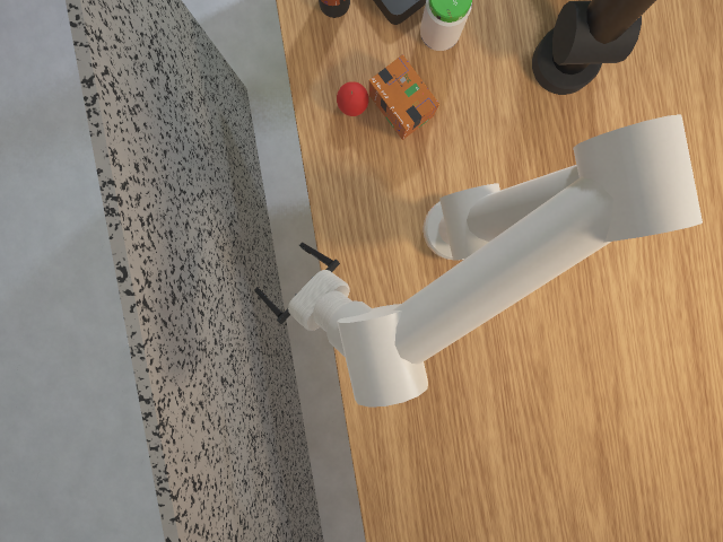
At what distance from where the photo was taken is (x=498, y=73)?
2.700 feet

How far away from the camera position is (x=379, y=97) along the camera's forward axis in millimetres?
774

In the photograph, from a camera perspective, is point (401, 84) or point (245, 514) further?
point (245, 514)

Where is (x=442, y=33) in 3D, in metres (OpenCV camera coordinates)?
(0.142, -0.418, 0.753)

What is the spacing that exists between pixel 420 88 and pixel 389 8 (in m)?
0.197

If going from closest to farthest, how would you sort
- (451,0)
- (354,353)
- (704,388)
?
(354,353) < (451,0) < (704,388)

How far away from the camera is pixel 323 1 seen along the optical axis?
0.780 metres

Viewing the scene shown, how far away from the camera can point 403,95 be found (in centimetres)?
75.7

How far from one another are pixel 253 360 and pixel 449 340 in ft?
2.331

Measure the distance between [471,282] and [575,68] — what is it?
55.4 centimetres

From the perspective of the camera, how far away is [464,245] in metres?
0.634

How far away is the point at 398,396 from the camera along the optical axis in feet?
1.568

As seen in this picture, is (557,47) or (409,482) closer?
(557,47)

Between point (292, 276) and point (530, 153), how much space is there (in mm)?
918

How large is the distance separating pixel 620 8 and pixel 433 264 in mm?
483

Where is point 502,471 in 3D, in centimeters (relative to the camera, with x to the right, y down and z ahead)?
(28.0, 39.9, 85.4)

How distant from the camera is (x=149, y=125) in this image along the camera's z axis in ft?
2.334

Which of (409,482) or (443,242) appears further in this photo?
(409,482)

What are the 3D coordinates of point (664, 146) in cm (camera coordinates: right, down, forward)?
(26.4, -10.9, 37.3)

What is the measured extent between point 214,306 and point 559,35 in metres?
0.798

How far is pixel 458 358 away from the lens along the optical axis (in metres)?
0.846

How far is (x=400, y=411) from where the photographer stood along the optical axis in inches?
33.57

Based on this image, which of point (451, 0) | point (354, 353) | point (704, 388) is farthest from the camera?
point (704, 388)
